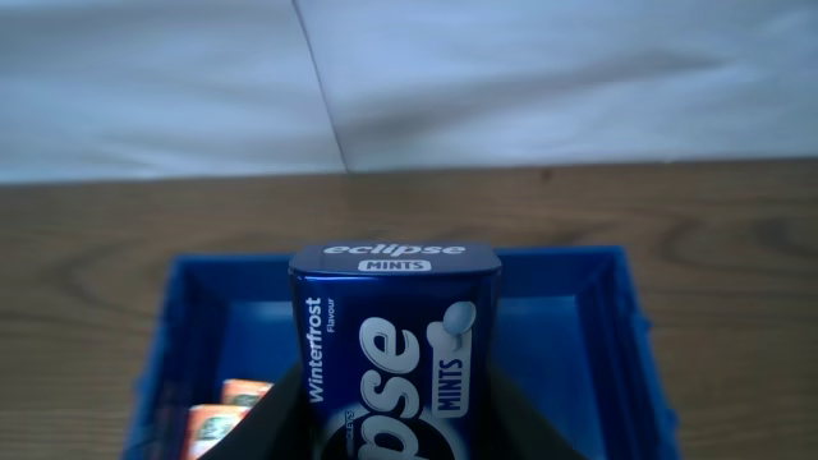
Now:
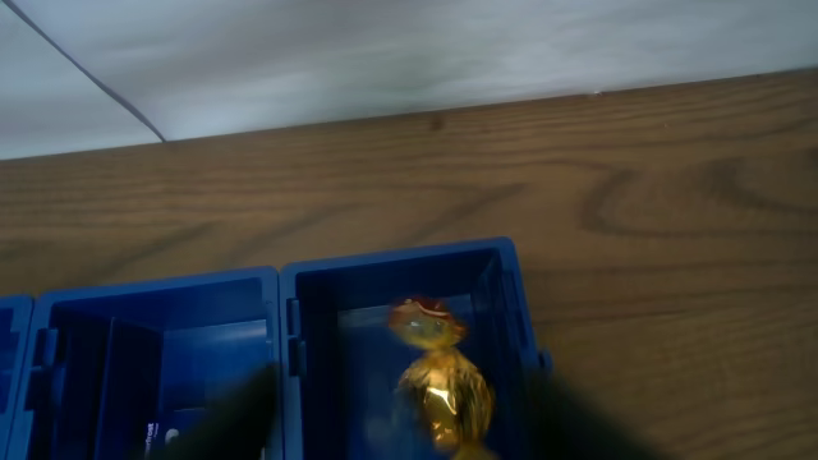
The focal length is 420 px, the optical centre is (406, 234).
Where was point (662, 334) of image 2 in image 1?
[724, 341]
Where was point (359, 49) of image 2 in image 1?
[512, 120]
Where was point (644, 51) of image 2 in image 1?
[709, 133]
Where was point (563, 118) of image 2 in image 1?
[642, 177]
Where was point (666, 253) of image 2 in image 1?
[726, 282]
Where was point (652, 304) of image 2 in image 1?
[715, 318]
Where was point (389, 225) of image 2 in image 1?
[511, 244]
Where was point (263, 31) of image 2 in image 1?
[458, 106]
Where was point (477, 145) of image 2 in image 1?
[576, 192]
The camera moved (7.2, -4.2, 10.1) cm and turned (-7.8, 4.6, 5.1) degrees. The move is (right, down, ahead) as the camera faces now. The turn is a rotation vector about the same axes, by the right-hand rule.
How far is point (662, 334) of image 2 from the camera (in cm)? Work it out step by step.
Same point in image 1: (724, 341)
Lens distortion: small
Without the rotation = (724, 341) rotated by (7.8, -4.6, -5.1) degrees = (673, 253)
Parallax in y = 253 - 334 = -81 px
Pixels from centre = 253 - 234 = 19 px
Depth = (focal length * move down - pixels from centre * move ahead) / parallax = (420 * (-4.2) - 19 * 10.1) / (-81) = (-1764 - 191.9) / (-81) = -1955.9 / (-81) = 24.1 cm
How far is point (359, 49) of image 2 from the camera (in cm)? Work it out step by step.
Same point in image 1: (512, 120)
Lens distortion: small
Without the rotation = (512, 120) rotated by (7.8, -4.6, -5.1) degrees = (468, 50)
Parallax in x = 468 - 359 = 109 px
Pixels from centre = 468 - 406 = 62 px
Depth = (focal length * move right - pixels from centre * move ahead) / parallax = (420 * 7.2 - 62 * 10.1) / 109 = (3024 - 626.2) / 109 = 2397.8 / 109 = 22.0 cm
